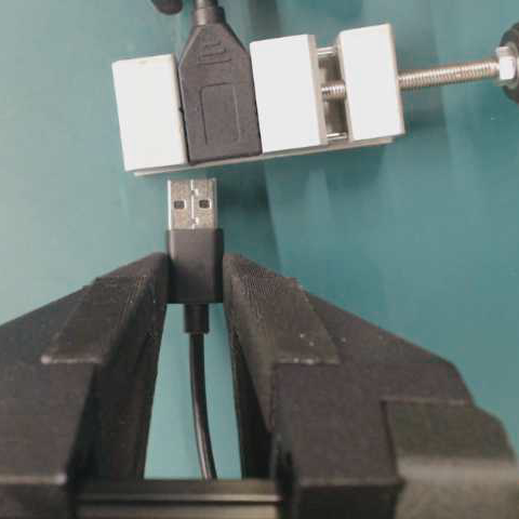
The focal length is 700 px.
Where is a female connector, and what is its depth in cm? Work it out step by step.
Location: (223, 92)
Endpoints: (180, 85), (251, 75)
Size in pixels = √((251 - 180)² + (85 - 75)²) = 72 px
Actual size ≈ 1.5 cm
Depth = focal length · actual size / size in pixels = 700 · 1.5 / 72 = 14.6 cm
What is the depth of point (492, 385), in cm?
16.9
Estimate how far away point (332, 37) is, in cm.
16.5
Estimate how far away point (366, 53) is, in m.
0.148
